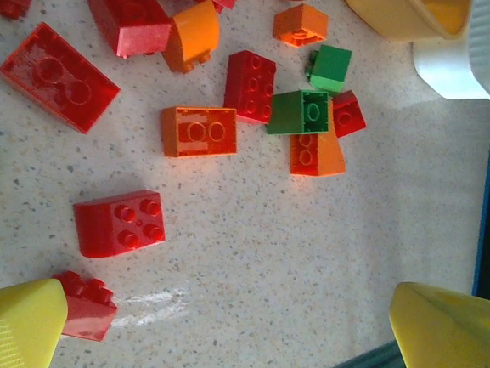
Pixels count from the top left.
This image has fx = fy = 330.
How far left or right should I steer the arm to line up with the red brick?
Answer: 7 cm to the left.
How far ahead of your fingertips is the red brick, counting only the way the gripper faces?
Answer: About 5 cm, forward only.
